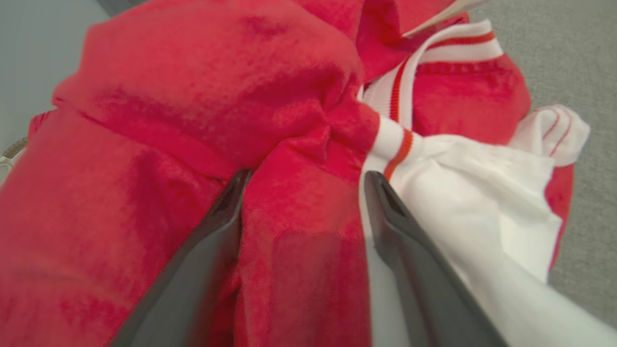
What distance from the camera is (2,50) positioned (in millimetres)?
341

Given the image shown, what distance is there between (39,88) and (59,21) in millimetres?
108

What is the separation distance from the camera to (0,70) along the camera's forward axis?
0.349 m

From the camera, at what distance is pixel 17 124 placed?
39.5cm

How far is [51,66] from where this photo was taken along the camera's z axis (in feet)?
1.340

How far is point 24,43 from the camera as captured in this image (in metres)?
0.364

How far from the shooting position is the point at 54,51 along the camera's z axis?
1.331 ft

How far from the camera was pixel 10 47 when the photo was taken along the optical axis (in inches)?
13.76

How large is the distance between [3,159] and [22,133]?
1.85 inches

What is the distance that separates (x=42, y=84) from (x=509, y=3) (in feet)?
1.942

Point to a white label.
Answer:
[456,4]

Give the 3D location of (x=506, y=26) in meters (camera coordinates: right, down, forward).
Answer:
(0.113, -0.084, 0.156)

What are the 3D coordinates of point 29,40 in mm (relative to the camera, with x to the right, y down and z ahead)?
(-405, -193, 368)

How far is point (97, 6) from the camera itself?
1.448 ft
